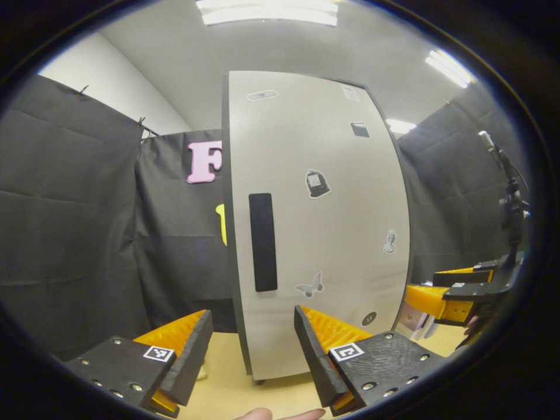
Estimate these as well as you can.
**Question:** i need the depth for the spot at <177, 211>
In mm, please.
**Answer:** Maybe 971 mm.

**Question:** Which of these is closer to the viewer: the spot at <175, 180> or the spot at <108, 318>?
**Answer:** It looks like the spot at <108, 318> is nearer.

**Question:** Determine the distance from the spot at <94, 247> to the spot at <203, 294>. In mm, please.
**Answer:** Just about 678 mm.

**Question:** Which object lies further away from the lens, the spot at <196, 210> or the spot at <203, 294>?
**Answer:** The spot at <196, 210> is further away.

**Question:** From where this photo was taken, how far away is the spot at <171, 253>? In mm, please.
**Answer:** 869 mm or so.

